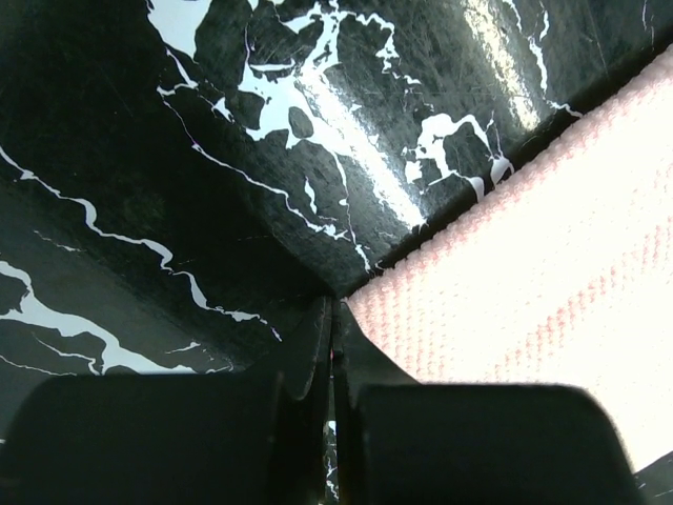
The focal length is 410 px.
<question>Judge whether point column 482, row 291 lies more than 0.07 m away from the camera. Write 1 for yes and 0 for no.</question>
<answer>1</answer>
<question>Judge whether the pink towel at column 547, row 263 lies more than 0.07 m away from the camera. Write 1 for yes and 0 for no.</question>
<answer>1</answer>
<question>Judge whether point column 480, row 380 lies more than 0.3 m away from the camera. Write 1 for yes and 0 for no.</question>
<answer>0</answer>
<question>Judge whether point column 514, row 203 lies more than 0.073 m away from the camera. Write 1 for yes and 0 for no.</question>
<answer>1</answer>
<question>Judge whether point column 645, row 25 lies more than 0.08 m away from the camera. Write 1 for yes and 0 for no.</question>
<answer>1</answer>
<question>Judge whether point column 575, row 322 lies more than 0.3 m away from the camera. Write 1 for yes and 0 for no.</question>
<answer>0</answer>
